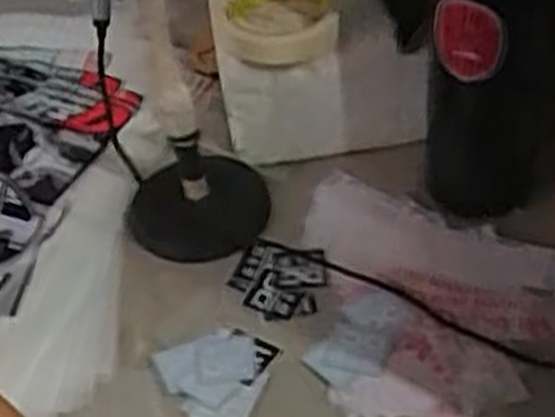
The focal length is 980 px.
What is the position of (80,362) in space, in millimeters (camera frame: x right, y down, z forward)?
(-135, 105, 669)

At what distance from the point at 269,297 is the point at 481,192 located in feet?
0.77

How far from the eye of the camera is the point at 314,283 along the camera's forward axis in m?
0.71

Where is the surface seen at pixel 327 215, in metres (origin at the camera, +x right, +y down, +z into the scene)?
(0.039, 0.005, 0.771)

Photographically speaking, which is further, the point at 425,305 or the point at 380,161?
the point at 380,161

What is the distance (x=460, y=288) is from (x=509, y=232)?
0.274 feet

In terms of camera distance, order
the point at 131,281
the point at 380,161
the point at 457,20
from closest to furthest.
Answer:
1. the point at 457,20
2. the point at 131,281
3. the point at 380,161

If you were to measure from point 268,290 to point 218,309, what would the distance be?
39mm

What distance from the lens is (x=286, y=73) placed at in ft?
2.46

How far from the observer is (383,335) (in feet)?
2.20

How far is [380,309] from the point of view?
0.69 metres

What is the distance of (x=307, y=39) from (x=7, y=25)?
41.8 centimetres

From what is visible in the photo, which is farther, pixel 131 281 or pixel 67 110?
pixel 67 110

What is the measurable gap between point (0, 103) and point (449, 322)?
0.47 m

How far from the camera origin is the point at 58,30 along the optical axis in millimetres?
990

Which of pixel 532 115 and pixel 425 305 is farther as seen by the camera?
pixel 532 115

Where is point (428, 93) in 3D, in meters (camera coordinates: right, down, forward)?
(0.122, -0.092, 0.786)

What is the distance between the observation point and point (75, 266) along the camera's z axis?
748 millimetres

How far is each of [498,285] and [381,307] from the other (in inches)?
3.44

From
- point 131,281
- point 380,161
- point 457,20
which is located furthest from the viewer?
point 380,161

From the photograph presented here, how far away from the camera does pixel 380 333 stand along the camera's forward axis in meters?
0.67

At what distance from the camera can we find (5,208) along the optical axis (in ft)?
2.58

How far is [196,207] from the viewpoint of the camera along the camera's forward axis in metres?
0.76
